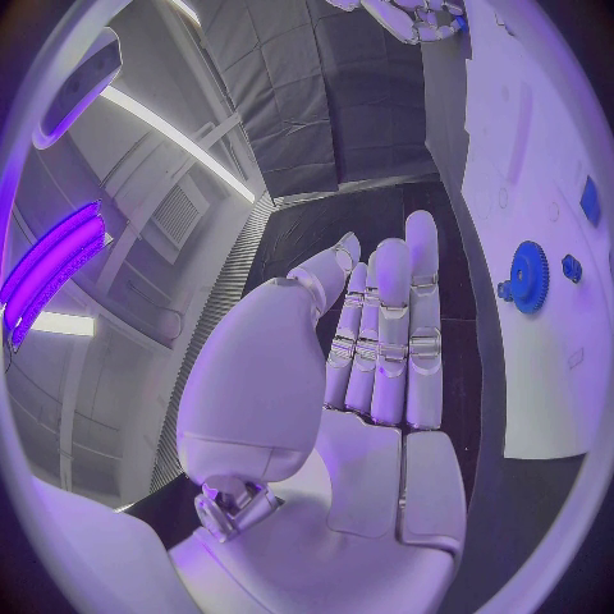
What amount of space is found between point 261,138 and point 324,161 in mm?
414

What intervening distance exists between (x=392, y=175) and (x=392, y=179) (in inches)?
1.29

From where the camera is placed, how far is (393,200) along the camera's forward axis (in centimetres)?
93.9

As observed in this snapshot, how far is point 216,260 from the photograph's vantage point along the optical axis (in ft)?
5.950

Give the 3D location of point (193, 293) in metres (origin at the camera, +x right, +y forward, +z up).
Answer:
(-1.270, 1.652, 0.132)

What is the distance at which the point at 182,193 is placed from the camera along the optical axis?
147.2 cm

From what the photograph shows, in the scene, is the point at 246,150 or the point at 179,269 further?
the point at 246,150

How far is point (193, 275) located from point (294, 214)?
129.6 cm

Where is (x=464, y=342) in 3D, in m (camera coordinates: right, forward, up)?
(0.664, 0.560, -0.115)

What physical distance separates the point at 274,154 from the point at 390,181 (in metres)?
0.794

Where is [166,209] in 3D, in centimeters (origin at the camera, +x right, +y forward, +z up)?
(-152.0, 136.0, 84.9)

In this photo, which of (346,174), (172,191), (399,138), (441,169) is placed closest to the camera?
(441,169)

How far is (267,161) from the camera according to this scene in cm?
98.3

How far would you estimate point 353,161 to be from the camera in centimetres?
94.2

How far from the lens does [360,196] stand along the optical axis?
1.054 m

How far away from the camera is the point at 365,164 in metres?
0.941

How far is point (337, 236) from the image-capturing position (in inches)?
38.82

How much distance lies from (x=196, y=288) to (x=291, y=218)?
49.26 inches

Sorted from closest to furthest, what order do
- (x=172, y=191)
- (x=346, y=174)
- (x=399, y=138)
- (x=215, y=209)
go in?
(x=399, y=138) → (x=346, y=174) → (x=172, y=191) → (x=215, y=209)

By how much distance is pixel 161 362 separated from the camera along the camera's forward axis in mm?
1325

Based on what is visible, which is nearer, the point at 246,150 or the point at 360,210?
the point at 360,210

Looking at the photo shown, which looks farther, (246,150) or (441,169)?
(246,150)

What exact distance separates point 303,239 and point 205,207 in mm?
1570
